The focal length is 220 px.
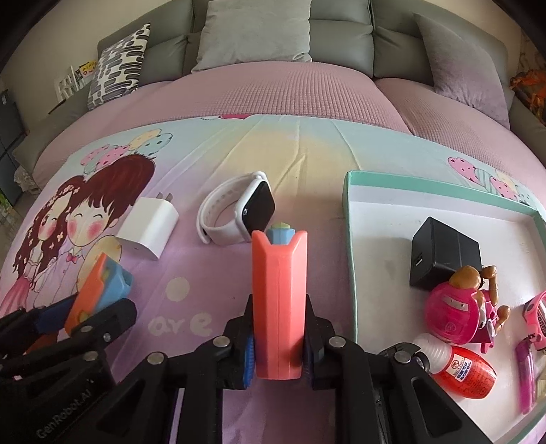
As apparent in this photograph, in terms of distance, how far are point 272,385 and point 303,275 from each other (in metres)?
0.07

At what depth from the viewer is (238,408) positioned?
0.290 ft

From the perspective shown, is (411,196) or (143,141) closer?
(411,196)

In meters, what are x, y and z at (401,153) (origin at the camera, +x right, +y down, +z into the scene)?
(0.150, -0.084, 0.214)

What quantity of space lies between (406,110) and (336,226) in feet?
1.46

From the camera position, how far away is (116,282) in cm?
11.1

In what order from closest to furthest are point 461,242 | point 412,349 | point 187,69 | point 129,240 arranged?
point 412,349 < point 461,242 < point 129,240 < point 187,69

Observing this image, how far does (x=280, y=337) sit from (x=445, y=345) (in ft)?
0.32

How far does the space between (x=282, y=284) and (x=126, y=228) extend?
13.9 centimetres

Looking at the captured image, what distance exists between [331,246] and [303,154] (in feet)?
0.35

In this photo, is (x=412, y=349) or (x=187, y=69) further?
(x=187, y=69)

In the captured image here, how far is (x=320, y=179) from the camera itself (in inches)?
7.47

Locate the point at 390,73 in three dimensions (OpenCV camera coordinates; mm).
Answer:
(439, -582, 596)

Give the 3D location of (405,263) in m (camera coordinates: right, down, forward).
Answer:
(0.094, 0.027, 0.131)

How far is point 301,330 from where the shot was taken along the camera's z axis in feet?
0.26

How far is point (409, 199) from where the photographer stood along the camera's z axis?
0.513ft

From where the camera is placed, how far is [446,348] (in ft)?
0.25

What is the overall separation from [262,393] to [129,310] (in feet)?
0.32

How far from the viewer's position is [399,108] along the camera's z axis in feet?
1.35

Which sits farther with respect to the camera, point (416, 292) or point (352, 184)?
point (352, 184)

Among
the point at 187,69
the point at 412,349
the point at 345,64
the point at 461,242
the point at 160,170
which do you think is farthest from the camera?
the point at 187,69

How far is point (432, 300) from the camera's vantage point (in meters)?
0.09

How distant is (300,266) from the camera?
8.0cm
